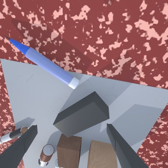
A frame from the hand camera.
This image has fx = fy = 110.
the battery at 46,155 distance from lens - 9.1in
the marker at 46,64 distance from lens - 5.8in
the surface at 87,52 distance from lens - 5.8in
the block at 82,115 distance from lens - 6.3in
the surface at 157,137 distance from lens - 7.7in
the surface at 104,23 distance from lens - 5.1in
